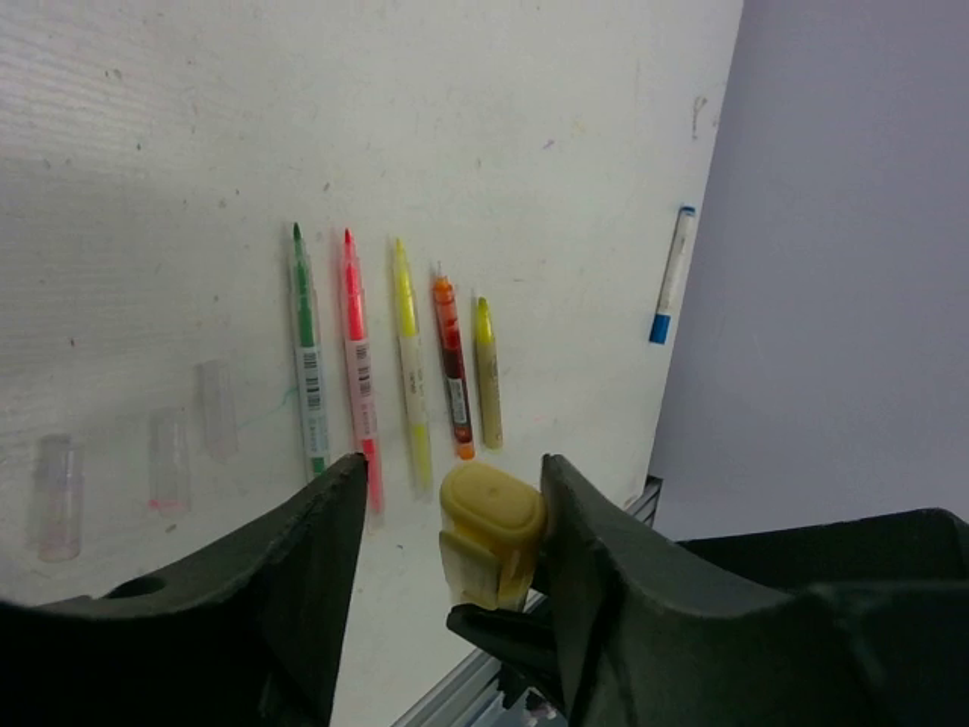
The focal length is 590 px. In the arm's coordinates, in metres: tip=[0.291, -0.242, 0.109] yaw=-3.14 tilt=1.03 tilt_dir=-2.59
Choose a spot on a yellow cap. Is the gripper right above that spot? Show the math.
Yellow cap: at (492, 523)
Going straight down, the gripper lands at: (461, 465)
Error right in the image ≈ -0.013 m (as if seen from straight overhead; perspective puts the point's pixel right of the landing spot)
Error up in the image ≈ -0.002 m
Image right, in the arm's axes = (cos(yaw), sin(yaw)) = (cos(-3.14), sin(-3.14)) = (-1.000, -0.002)
Image up, in the arm's axes = (-sin(yaw), cos(yaw)) = (0.002, -1.000)
Move = error right · image right + error up · image up = -0.013 · (-1.000, -0.002) + (-0.002) · (0.002, -1.000) = (0.013, 0.002) m
Target = tip + move = (0.291, -0.242) + (0.013, 0.002) = (0.304, -0.240) m
Length of the move = √(0.013² + 0.002²) = 0.013 m
Lined up (within 0.02 m)? 0.013 < 0.02, so yes
